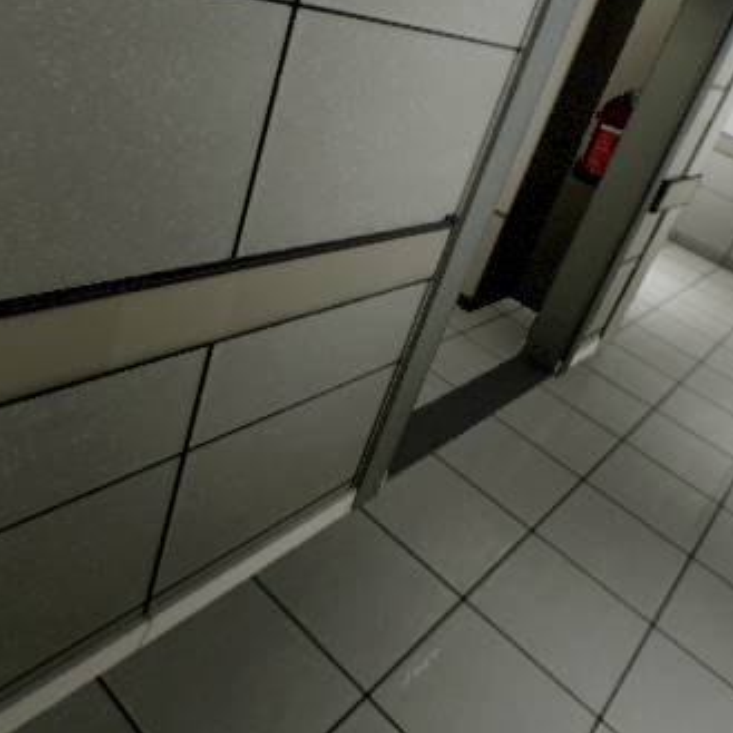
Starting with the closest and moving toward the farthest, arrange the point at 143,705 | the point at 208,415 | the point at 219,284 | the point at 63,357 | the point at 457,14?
the point at 63,357 < the point at 219,284 < the point at 457,14 < the point at 208,415 < the point at 143,705

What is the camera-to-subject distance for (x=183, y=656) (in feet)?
6.50

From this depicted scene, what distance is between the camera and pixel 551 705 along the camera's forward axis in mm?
2190

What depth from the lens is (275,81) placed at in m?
1.19

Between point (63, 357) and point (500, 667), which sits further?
point (500, 667)

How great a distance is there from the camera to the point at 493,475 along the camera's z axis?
299cm

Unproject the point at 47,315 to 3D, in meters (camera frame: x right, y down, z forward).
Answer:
(-0.47, -0.08, 1.08)

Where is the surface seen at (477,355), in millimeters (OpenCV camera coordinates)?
(595, -82, 3787)

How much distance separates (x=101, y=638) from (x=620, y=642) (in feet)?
5.32

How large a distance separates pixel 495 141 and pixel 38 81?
1.25 meters

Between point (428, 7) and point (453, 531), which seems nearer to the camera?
point (428, 7)

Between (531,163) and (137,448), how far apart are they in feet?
9.19

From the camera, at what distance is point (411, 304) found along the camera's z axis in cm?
208

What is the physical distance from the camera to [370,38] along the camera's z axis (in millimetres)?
1297

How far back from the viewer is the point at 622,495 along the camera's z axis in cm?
314

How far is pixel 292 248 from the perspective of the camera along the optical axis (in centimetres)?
150

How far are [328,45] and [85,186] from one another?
1.65 feet

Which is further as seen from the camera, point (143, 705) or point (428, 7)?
point (143, 705)

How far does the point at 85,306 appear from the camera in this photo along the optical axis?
1118 millimetres

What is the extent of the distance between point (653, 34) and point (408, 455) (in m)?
2.64

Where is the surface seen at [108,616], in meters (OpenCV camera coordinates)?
(-0.60, 0.57, 1.79)

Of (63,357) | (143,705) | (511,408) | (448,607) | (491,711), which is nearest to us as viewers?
(63,357)

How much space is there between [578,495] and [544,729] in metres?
1.11
